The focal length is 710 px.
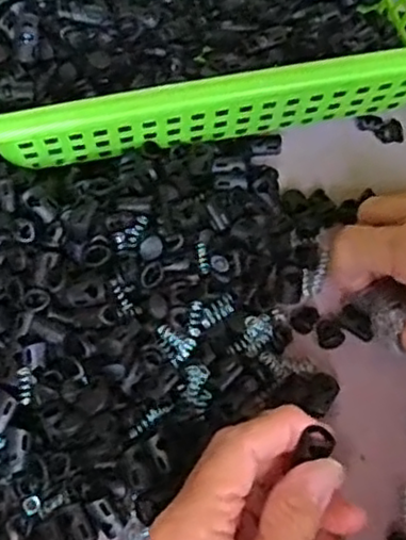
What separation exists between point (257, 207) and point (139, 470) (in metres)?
0.154

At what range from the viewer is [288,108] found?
0.387m

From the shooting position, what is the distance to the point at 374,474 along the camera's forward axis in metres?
0.335

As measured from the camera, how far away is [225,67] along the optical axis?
1.398 ft

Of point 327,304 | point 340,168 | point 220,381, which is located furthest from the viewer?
point 340,168

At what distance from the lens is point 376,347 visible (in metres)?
0.357

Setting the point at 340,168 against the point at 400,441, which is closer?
the point at 400,441

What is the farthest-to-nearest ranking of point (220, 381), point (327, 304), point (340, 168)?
point (340, 168)
point (327, 304)
point (220, 381)

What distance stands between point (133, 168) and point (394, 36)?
0.180 m

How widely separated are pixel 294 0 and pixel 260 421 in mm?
283

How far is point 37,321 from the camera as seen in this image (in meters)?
0.334

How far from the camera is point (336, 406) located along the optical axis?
1.157 feet

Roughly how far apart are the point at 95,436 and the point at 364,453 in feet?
0.416

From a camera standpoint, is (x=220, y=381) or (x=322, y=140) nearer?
(x=220, y=381)

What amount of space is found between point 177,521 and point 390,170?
0.810ft

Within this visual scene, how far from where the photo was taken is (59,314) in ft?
1.102

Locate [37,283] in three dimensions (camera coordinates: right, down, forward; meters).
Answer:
(-0.079, 0.006, 0.339)

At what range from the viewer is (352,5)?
1.458ft

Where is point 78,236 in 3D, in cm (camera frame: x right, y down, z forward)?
(-6.2, -1.7, 35.2)

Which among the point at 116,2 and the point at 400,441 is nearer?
the point at 400,441

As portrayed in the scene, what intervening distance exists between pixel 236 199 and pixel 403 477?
16.1 centimetres

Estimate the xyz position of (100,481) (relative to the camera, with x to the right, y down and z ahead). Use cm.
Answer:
(-4.6, 9.5, 32.4)

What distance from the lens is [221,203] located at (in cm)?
37.8
